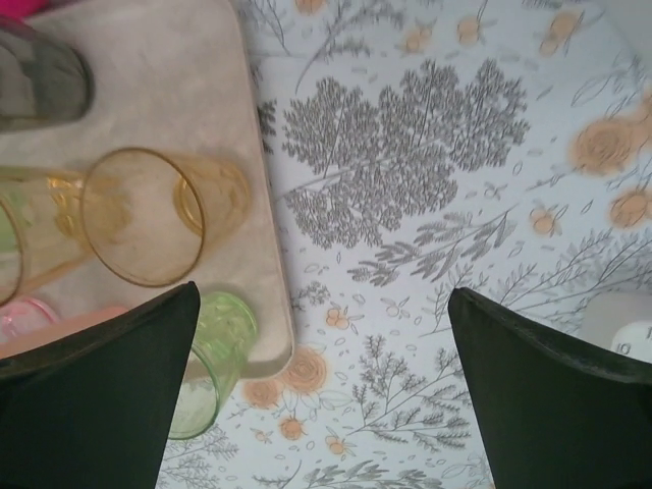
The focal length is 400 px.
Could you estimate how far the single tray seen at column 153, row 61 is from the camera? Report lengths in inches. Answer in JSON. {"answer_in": 10.3}
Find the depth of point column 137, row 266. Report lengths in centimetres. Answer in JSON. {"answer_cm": 23.7}
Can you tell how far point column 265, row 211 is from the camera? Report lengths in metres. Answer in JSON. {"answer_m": 0.274}
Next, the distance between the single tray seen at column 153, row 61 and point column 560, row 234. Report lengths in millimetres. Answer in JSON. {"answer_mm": 278}
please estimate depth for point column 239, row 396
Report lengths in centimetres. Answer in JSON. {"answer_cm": 32.0}
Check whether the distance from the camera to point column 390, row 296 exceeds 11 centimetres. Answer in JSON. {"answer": true}
